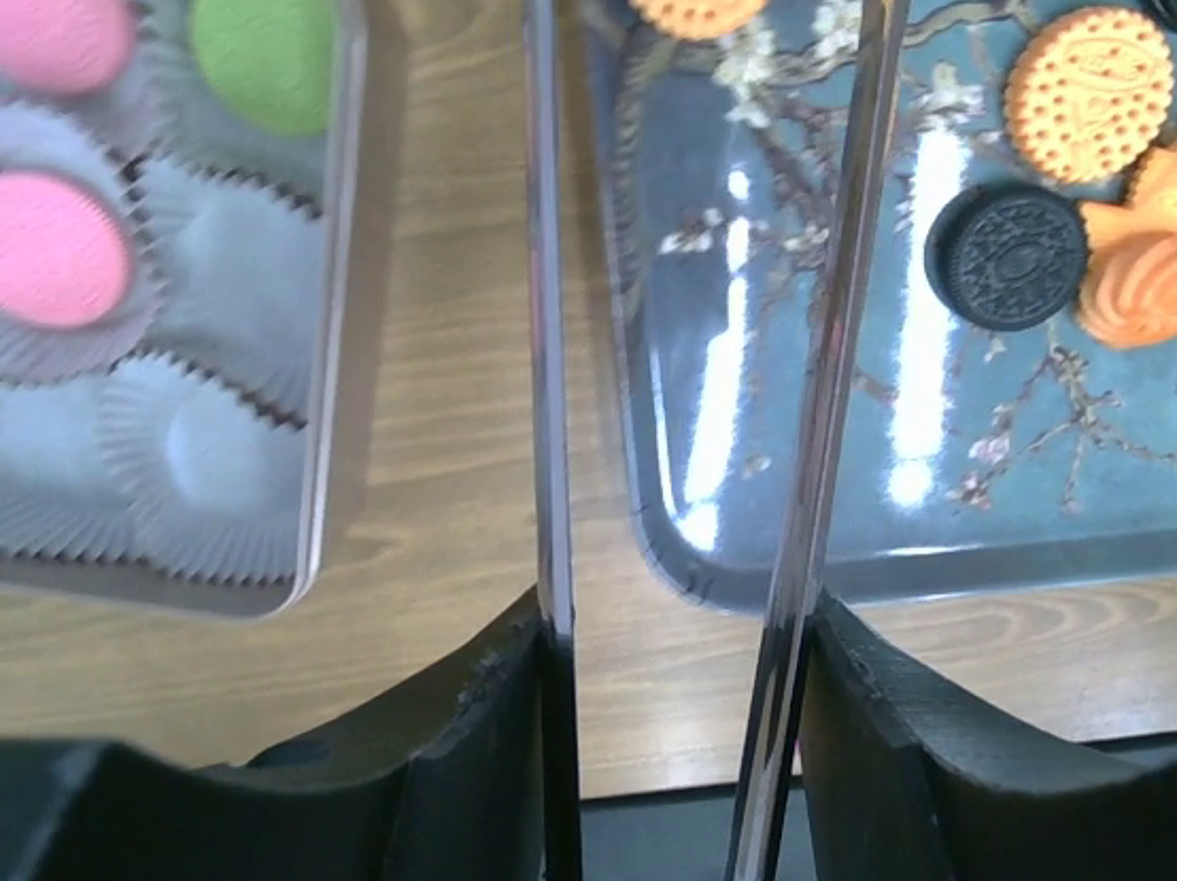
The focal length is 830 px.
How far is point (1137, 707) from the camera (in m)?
0.366
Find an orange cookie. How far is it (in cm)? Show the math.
Pixel: (1088, 90)
Endpoints: (1037, 37), (1146, 147)
Apparent size = √((1146 − 1037)² + (147 − 37)²) = 155 px
Real size ≈ 4.8 cm
Distance from the camera = focal length × real size / apparent size = 830 × 4.8 / 155 = 25.7 cm
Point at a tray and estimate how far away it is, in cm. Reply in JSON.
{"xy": [1042, 455], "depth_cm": 30.4}
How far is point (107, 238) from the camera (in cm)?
23.5
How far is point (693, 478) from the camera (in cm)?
29.7
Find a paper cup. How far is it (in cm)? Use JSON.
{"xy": [209, 472], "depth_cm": 27.8}
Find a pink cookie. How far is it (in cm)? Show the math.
Pixel: (64, 247)
Endpoints: (66, 183), (66, 327)
Apparent size = 327 − 183 = 144 px
Real size ≈ 4.3 cm
Distance from the camera = focal length × real size / apparent size = 830 × 4.3 / 144 = 24.8 cm
